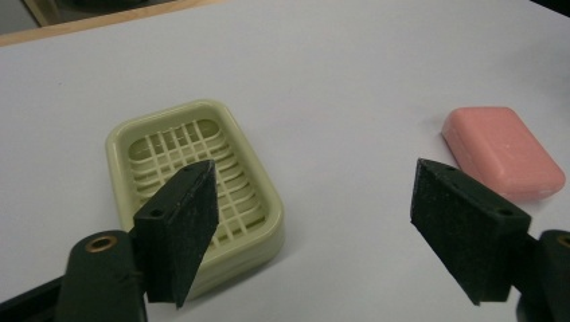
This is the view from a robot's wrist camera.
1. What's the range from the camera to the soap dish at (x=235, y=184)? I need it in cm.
19.4
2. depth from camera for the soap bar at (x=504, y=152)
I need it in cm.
20.3
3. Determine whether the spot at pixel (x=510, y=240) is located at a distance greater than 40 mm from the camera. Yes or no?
Yes
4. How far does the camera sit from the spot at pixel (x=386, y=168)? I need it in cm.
22.5
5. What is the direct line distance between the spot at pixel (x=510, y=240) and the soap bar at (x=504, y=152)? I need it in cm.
17.4
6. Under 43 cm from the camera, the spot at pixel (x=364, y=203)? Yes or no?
Yes
